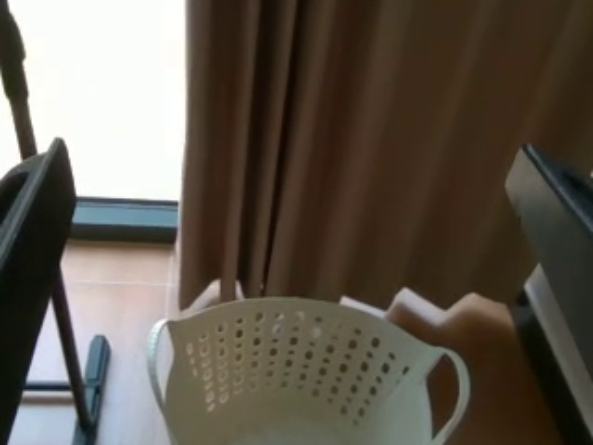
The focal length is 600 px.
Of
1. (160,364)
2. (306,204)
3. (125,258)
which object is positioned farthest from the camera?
(125,258)

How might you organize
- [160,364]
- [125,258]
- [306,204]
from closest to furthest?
[160,364], [306,204], [125,258]

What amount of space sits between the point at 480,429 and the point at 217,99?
818 millimetres

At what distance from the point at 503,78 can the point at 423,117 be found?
0.477 feet

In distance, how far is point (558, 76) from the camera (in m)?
1.031

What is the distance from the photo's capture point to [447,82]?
3.370 feet

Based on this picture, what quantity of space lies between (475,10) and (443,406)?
0.645 metres

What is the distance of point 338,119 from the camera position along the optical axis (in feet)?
3.453

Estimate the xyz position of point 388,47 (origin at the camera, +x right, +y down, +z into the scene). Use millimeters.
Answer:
(144, -279, 948)

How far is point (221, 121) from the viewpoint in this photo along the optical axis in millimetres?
1047

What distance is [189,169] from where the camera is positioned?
1103mm

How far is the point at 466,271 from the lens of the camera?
134.5cm

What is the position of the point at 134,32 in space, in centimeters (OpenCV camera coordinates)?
(-37.0, -43.2, 131.0)

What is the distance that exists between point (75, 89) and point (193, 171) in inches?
20.14

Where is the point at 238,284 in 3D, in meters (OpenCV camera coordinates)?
(-0.132, 0.137, 1.327)

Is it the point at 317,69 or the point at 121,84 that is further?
the point at 121,84

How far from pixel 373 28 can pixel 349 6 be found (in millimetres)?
52

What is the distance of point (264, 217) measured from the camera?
45.65 inches

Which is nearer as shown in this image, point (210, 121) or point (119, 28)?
point (210, 121)

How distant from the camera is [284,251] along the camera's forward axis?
1.209 meters

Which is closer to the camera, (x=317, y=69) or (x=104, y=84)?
(x=317, y=69)

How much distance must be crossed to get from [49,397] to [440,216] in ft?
2.816

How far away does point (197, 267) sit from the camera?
1275mm
